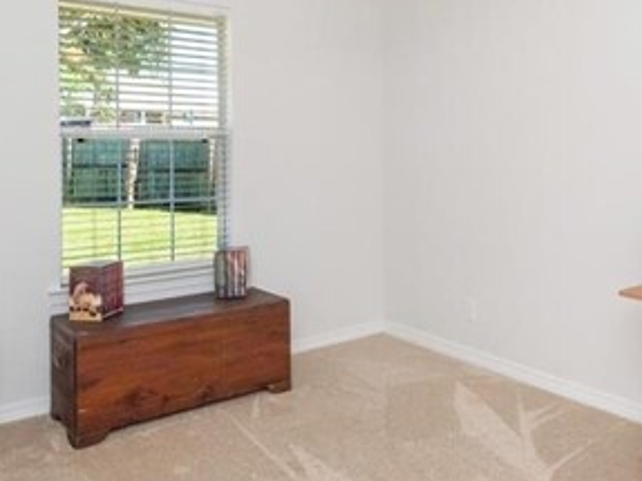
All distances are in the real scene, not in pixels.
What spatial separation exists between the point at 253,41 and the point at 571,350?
2.48 metres

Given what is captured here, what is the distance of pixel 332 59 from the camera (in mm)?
4448

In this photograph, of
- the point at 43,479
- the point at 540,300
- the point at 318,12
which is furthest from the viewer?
the point at 318,12

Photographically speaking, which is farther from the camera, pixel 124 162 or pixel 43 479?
pixel 124 162

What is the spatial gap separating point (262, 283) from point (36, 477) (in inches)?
65.0

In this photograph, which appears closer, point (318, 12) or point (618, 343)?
point (618, 343)

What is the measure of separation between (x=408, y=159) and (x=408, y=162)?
15 millimetres

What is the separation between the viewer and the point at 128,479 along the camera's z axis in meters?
2.97

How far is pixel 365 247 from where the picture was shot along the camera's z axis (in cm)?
474

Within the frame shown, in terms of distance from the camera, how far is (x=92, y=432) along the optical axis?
3316 millimetres

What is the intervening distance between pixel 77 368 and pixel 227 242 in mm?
1199

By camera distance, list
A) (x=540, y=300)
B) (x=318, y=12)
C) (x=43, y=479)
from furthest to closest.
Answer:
(x=318, y=12) > (x=540, y=300) > (x=43, y=479)

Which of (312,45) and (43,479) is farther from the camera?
(312,45)

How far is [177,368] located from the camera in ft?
11.6

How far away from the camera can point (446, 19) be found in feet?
13.5

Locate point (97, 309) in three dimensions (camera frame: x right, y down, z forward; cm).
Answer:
(-100, 30, 349)

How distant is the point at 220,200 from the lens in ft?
13.8

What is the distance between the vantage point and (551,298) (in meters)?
3.61

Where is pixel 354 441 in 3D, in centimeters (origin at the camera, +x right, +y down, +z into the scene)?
(16, 86, 317)

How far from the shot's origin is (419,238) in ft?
14.8

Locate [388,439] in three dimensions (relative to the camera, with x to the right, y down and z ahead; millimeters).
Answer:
(310, 861, 3171)

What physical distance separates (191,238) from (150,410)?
3.42 ft

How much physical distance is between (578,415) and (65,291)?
2568mm
